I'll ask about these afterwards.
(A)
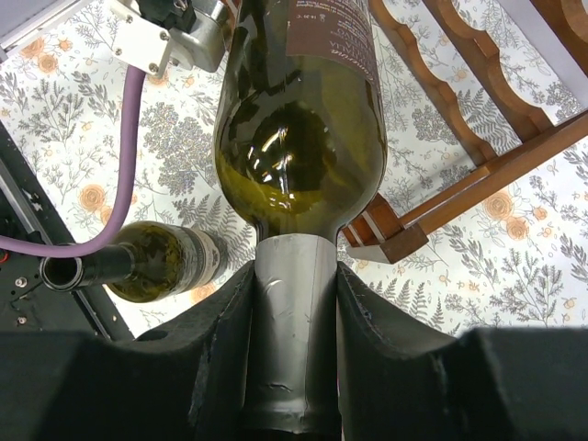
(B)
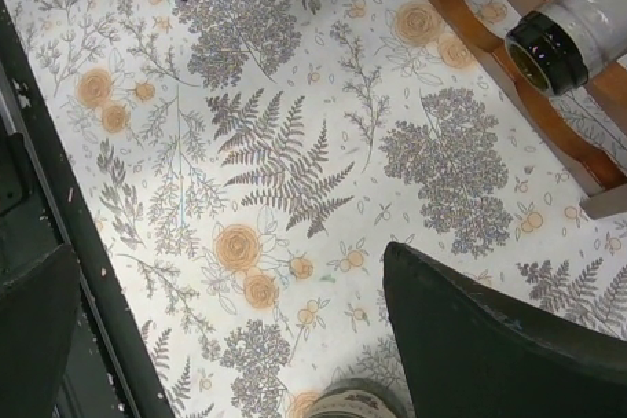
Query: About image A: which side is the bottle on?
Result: Left.
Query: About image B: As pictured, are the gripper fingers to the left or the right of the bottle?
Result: Left.
